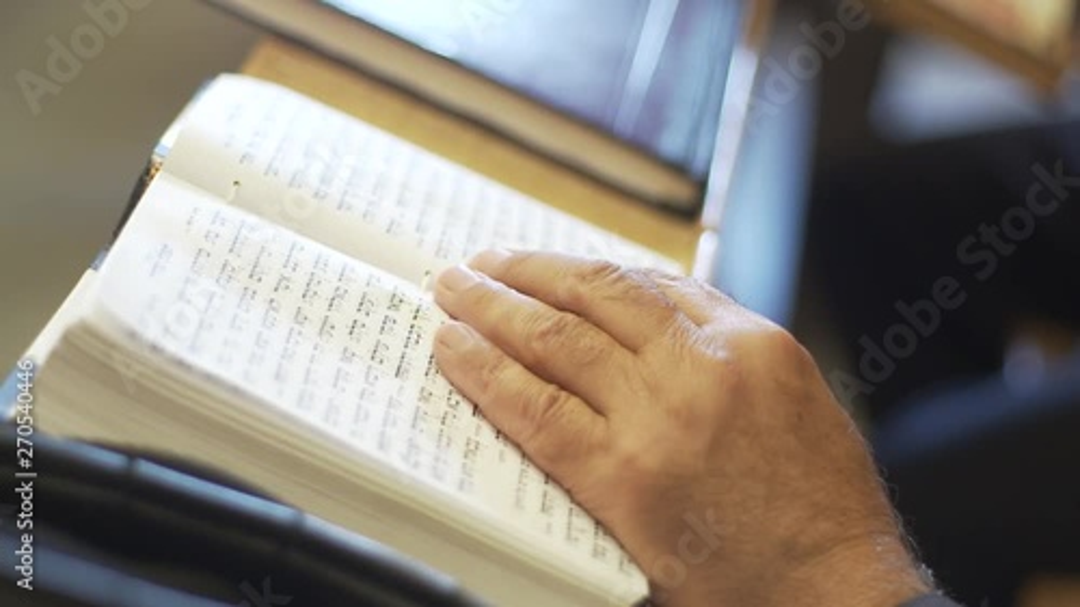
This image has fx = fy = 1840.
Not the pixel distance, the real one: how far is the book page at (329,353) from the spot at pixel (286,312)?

I get 2.0cm.

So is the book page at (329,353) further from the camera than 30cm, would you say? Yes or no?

yes

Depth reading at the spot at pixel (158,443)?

Roughly 49.7cm.

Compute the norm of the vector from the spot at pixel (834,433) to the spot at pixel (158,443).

Close to 22.4cm.

